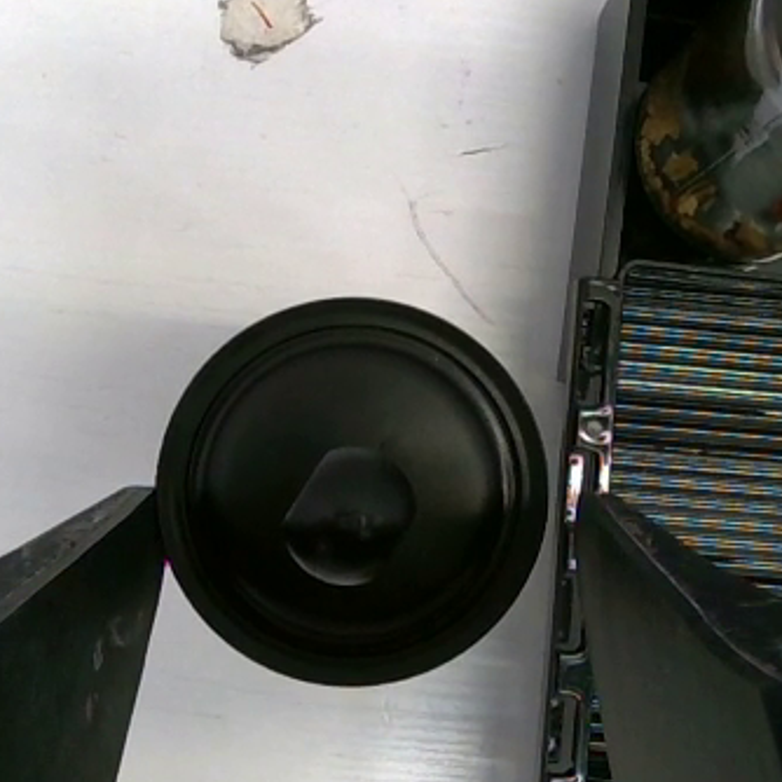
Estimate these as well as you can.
Distance from the fingertips to the black knobbed cap seen at [352, 490]: 21 mm.
